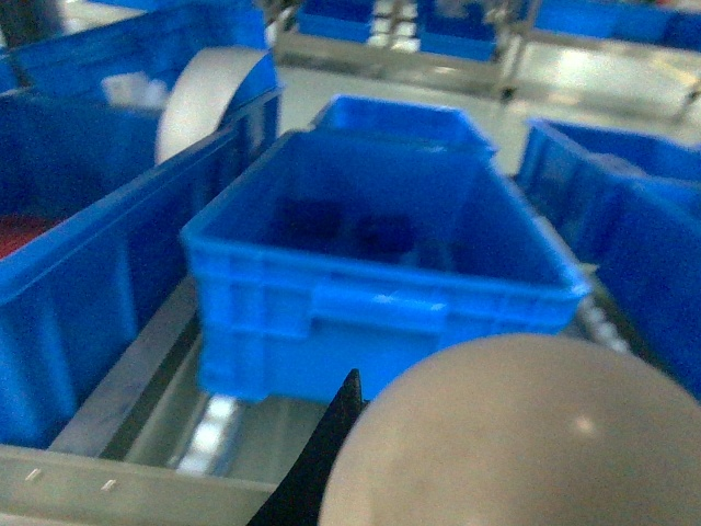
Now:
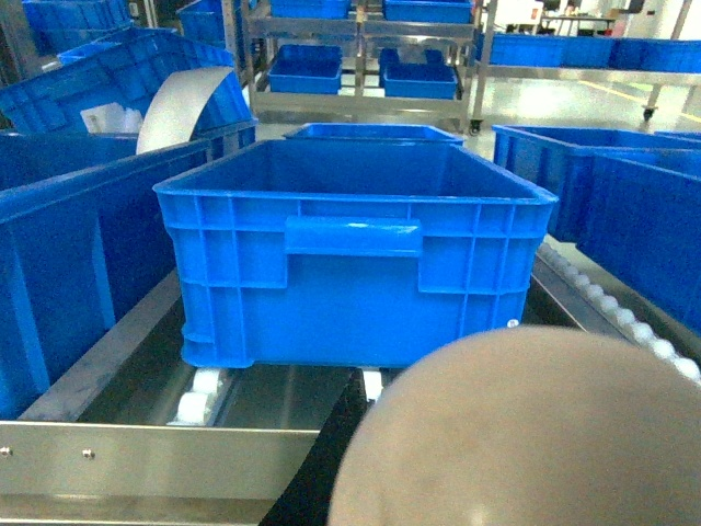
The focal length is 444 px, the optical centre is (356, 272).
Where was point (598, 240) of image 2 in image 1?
[618, 270]
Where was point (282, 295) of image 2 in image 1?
[302, 343]
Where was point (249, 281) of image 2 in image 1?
[271, 328]
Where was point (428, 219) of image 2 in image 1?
[455, 297]
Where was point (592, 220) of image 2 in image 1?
[615, 249]
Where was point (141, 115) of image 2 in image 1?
[167, 89]
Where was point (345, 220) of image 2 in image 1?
[372, 291]
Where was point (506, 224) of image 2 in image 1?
[532, 310]
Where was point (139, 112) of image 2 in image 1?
[165, 84]
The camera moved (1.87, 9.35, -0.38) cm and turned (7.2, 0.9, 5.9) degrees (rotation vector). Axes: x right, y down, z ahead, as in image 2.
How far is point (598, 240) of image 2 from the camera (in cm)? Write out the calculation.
Match in image 1: (618, 270)
Lens distortion: small
Corrected for the turn = (618, 270) rotated by (-7.2, -0.9, -5.9) degrees = (611, 299)
Parallax in y = 299 − 240 = 59 px
Pixels from centre = 299 − 272 = 27 px
Depth = (focal length × move down − pixels from centre × move ahead) / parallax = (444 × 9.35 − 27 × (-0.38)) / 59 = (4151.4 − (-10.26)) / 59 = 4161.66 / 59 = 70.5 cm
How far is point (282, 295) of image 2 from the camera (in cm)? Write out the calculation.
Match in image 1: (302, 343)
Lens distortion: small
Corrected for the turn = (302, 343) rotated by (-7.2, -0.9, -5.9) degrees = (304, 408)
Parallax in y = 408 − 295 = 113 px
Pixels from centre = 408 − 272 = 136 px
Depth = (focal length × move down − pixels from centre × move ahead) / parallax = (444 × 9.35 − 136 × (-0.38)) / 113 = (4151.4 − (-51.68)) / 113 = 4203.08 / 113 = 37.2 cm
